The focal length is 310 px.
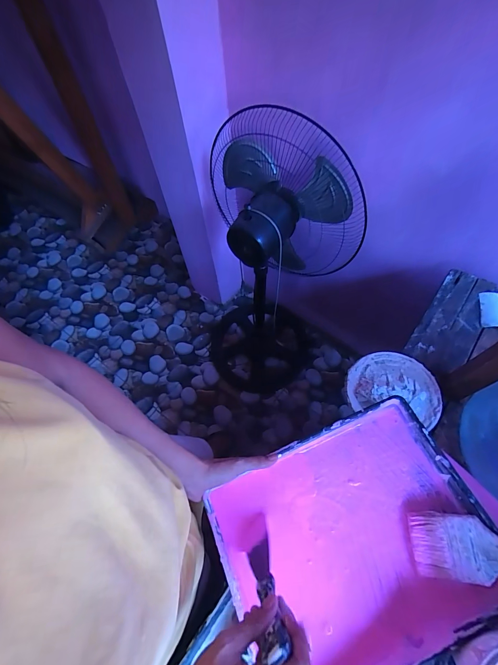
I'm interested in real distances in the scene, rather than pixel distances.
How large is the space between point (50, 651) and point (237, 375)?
1.30 meters

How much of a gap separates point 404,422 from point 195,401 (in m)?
1.01

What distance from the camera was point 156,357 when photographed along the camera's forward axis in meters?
1.52

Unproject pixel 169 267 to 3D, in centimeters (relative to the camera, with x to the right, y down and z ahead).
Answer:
(-44.9, -36.7, 176.4)

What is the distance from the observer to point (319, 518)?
468 millimetres

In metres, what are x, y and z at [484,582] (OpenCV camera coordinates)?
(0.290, 0.306, 0.382)

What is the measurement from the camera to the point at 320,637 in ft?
1.32

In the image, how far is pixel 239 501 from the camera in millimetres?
482

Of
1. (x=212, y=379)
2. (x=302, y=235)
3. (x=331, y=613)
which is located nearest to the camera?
(x=331, y=613)

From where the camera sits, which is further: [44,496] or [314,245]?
[314,245]

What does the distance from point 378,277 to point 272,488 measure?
874 millimetres

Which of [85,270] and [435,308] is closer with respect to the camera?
[435,308]

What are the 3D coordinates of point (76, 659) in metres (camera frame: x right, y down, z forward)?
(-0.091, 0.172, 0.164)

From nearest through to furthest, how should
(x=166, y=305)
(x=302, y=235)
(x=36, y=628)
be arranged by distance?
(x=36, y=628) < (x=302, y=235) < (x=166, y=305)

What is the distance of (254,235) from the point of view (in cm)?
78.5

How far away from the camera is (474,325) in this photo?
69.9cm

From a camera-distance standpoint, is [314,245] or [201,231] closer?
[314,245]

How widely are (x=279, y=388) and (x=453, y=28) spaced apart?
46.94 inches

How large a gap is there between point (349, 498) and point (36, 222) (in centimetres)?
243.6

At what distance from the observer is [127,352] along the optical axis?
1547 mm

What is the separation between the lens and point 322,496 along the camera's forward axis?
1.574 ft

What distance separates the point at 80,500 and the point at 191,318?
144.0cm

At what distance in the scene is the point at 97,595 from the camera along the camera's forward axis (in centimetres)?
18.8
